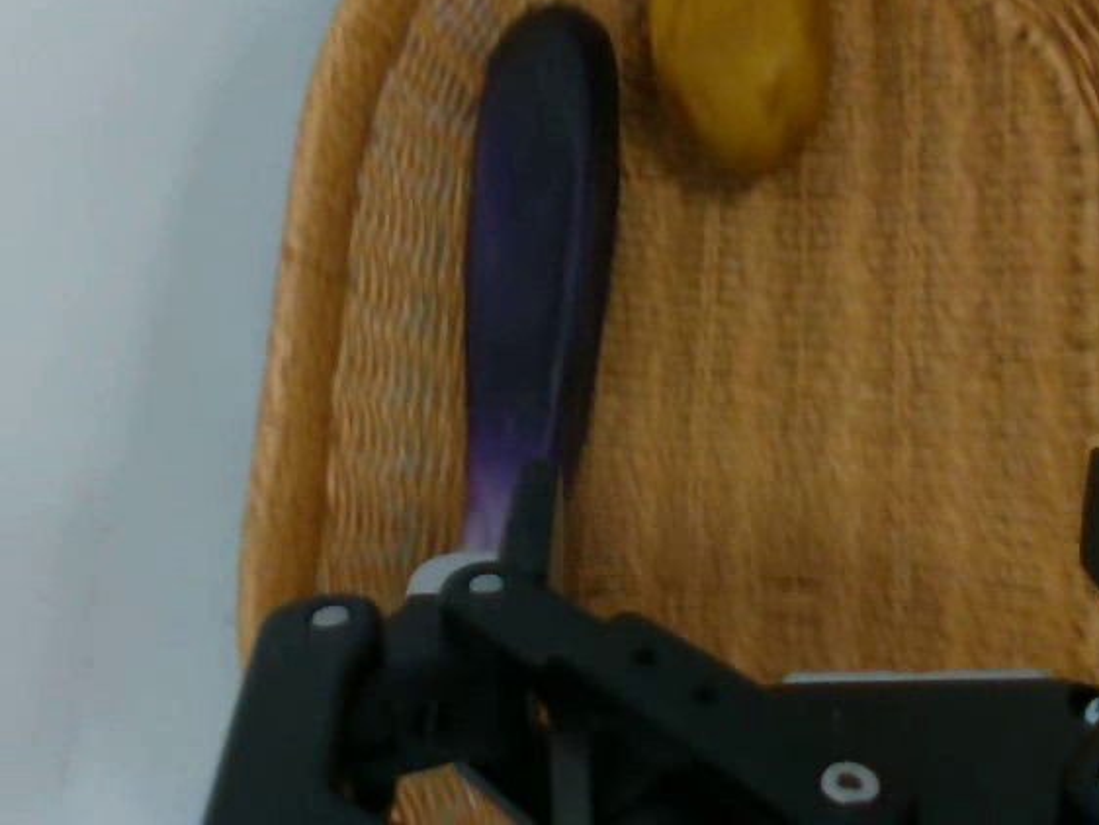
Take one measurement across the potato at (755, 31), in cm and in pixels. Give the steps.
Physical size ≈ 5.0 cm
Edge pixels: (650, 31), (830, 31)
Size in the image = 830 − 650 = 180 px
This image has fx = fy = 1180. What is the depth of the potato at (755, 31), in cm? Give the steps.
Distance = focal length × physical size ÷ size in the image = 1180 × 5.0 ÷ 180 = 32.8 cm
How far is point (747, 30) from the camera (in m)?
0.320
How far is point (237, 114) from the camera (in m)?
0.461
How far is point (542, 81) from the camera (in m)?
0.349
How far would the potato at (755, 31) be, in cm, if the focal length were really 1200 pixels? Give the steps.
Distance = focal length × physical size ÷ size in the image = 1200 × 5.0 ÷ 180 = 33.3 cm
